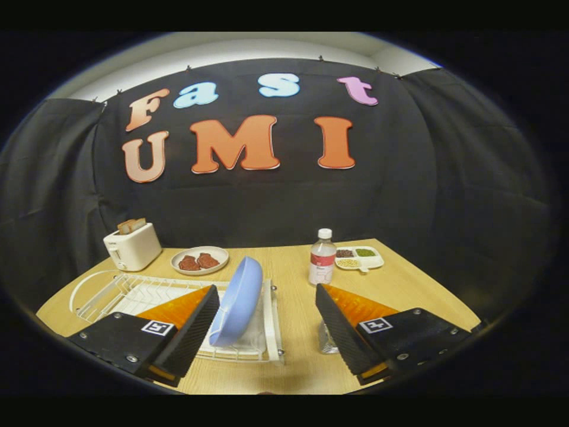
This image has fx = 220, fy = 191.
> Describe the whole scene in two or three sentences.
A light wooden table stands in front of black curtains decorated with large colourful letters. On it are a white toaster holding bread, a plate of dark reddish-brown food, a white wire rack, a bottle with a white cap and a small divided dish. Two black and orange gripper fingers reach in from the bottom, near a blue dish tilted on its side.
> How far from the camera would you say the white rack at [131, 295] is (cm)? Answer in a sentence.
In this image, the depth of the white rack at [131, 295] is roughly 36.6 centimetres.
> Advise how to pick up the bottle with the white cap.
Grip it around the body and keep it upright.
> Say whether there is bread in the toaster.
Yes, bread is sticking out of the top of the toaster.
